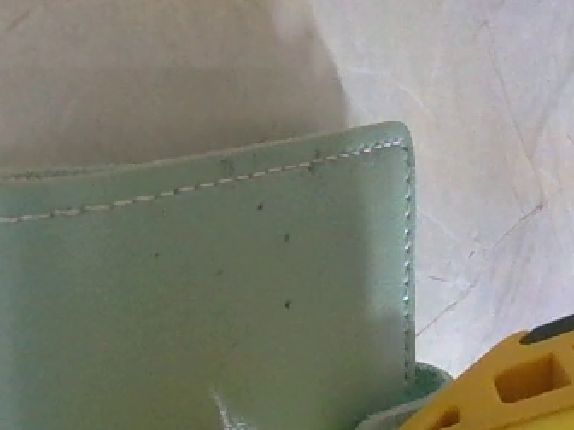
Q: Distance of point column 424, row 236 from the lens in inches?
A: 6
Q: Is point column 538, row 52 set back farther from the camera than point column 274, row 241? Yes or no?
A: yes
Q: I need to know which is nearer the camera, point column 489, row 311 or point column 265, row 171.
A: point column 265, row 171
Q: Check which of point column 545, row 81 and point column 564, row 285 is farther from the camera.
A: point column 564, row 285
